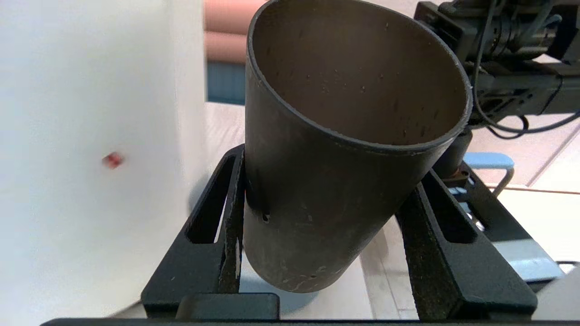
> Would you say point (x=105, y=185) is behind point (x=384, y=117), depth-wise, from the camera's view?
Yes
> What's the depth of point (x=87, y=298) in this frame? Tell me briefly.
Maybe 20.2 cm.
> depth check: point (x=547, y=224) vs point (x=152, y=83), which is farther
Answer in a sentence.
The more distant is point (x=547, y=224).
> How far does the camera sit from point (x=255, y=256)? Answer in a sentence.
I'd estimate 13.9 cm.
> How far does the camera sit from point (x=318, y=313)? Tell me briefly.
Roughly 24.5 cm from the viewpoint.
